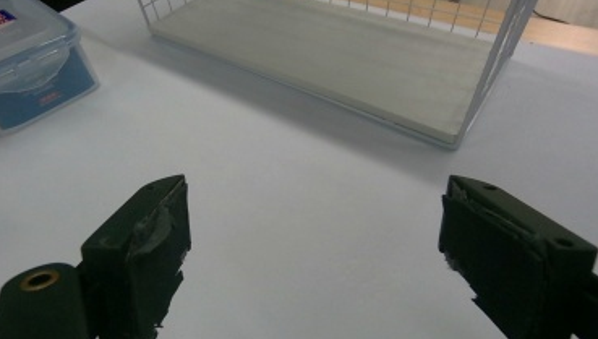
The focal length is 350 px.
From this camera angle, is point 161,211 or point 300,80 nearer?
point 161,211

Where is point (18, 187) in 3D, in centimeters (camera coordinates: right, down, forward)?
(-24.5, 1.6, 29.5)

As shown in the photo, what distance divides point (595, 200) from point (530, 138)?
0.215 feet

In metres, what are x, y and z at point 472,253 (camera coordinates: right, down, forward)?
(0.041, 0.020, 0.084)

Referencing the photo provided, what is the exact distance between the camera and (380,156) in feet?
0.973

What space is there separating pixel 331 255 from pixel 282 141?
0.117m

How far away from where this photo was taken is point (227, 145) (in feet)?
1.038

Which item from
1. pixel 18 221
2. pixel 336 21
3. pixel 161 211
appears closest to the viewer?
pixel 161 211

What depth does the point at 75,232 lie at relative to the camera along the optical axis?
0.263m

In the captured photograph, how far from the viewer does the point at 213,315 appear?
21.9 cm

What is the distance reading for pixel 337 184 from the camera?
0.280 meters

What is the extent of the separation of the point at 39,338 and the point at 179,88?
0.359 metres

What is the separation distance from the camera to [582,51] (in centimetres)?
38.9

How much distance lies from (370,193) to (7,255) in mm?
278

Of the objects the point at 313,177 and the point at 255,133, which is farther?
the point at 255,133

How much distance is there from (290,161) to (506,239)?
233mm

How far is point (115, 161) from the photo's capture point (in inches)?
12.24

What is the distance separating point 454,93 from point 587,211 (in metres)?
0.134

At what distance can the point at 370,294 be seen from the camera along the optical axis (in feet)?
0.732

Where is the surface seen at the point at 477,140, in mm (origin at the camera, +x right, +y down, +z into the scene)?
(150, -24, 302)

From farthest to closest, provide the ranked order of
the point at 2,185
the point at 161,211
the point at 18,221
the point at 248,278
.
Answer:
the point at 2,185 → the point at 18,221 → the point at 248,278 → the point at 161,211

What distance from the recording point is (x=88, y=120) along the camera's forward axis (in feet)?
1.144
